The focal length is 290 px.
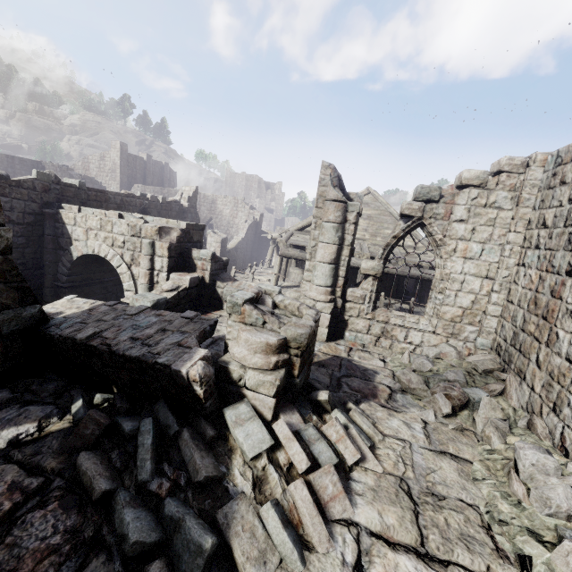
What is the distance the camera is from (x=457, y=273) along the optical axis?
827cm

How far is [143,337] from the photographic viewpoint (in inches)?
179

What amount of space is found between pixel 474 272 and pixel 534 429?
4213mm

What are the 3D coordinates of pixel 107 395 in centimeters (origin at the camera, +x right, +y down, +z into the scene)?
(-293, 180, 470)

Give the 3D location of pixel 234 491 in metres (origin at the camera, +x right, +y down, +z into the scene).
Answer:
(-0.58, 2.33, 3.25)

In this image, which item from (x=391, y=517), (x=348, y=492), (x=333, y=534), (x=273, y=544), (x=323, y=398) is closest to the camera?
(x=273, y=544)

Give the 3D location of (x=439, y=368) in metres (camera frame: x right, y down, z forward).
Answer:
(3.91, 2.11, 7.29)

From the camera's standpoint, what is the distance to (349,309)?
927 cm

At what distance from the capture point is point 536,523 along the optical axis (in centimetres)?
360

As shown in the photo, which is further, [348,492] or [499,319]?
[499,319]

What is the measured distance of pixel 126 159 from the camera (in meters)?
38.1

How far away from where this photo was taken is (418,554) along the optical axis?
3.17m

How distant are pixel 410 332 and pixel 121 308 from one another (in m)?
7.88

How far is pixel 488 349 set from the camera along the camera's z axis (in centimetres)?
812

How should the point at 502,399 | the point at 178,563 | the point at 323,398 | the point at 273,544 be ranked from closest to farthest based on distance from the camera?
the point at 178,563 → the point at 273,544 → the point at 323,398 → the point at 502,399

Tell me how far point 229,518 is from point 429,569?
2.20 metres

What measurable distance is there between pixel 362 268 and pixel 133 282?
7.92 meters

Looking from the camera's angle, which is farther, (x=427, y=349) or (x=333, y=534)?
(x=427, y=349)

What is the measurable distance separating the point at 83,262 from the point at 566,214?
14.7 meters

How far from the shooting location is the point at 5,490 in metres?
3.20

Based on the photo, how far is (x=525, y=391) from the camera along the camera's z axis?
240 inches

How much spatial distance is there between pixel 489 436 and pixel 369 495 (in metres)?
2.85

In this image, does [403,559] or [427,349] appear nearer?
[403,559]
